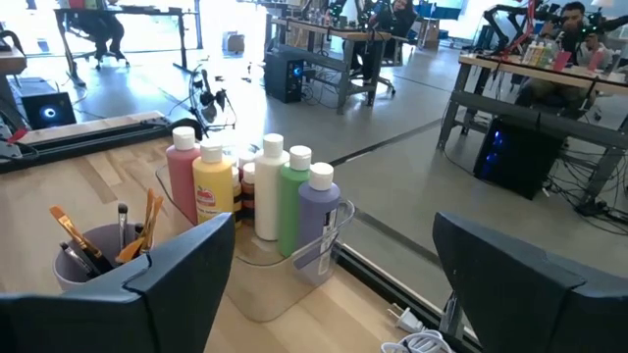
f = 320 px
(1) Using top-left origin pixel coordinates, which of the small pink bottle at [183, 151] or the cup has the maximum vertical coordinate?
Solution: the cup
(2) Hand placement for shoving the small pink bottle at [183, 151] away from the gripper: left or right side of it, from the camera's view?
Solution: right
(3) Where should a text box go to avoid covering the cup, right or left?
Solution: right
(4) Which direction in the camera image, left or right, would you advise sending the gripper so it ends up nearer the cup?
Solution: left
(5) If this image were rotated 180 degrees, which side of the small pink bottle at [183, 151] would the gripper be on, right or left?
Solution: left
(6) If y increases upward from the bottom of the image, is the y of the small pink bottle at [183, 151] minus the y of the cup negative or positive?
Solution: positive
